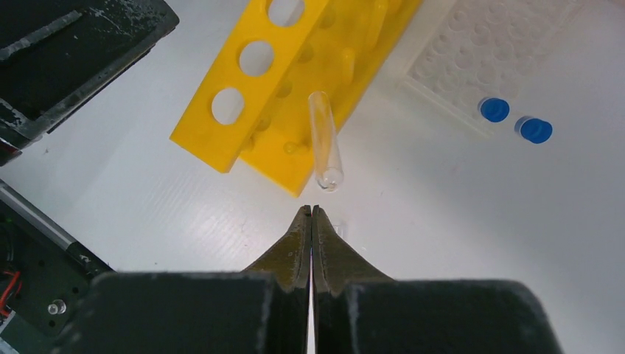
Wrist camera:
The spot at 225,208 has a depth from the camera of 27.7 centimetres.
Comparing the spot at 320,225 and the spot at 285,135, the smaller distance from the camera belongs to the spot at 320,225.
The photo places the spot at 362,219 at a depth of 26.7 centimetres.
